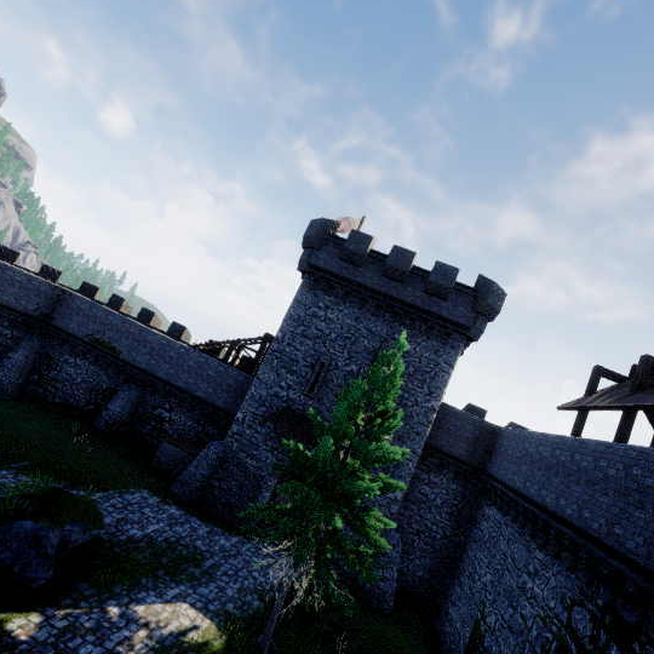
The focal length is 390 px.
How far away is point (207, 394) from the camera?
2538 cm

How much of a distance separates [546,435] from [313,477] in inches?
378

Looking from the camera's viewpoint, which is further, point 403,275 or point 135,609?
point 403,275

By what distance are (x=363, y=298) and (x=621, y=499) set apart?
14.6m

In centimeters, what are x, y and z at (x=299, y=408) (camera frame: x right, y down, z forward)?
(-143, 445, 2124)

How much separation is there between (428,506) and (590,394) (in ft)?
37.0

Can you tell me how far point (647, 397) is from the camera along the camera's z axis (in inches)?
426

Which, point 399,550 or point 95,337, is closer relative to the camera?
point 399,550

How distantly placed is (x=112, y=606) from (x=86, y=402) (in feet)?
61.7

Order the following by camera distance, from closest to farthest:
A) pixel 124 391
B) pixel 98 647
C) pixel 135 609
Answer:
pixel 98 647 < pixel 135 609 < pixel 124 391

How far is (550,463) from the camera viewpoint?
13839 millimetres

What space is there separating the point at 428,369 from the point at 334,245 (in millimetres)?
8811

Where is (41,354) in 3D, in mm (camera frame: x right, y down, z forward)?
(-20031, 1914, 28250)

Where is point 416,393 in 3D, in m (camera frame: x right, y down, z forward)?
(4.80, 3.52, 20.51)

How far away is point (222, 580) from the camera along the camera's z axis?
14910 millimetres

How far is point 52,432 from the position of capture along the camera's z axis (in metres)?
21.2

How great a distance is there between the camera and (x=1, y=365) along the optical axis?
87.8ft

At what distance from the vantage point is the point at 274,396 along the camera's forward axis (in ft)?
70.8

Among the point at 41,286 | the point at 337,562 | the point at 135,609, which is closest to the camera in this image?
the point at 135,609

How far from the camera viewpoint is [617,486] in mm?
9787

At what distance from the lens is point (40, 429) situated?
2101cm

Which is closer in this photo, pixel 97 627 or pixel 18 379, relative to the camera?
pixel 97 627

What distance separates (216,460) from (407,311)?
13051 mm
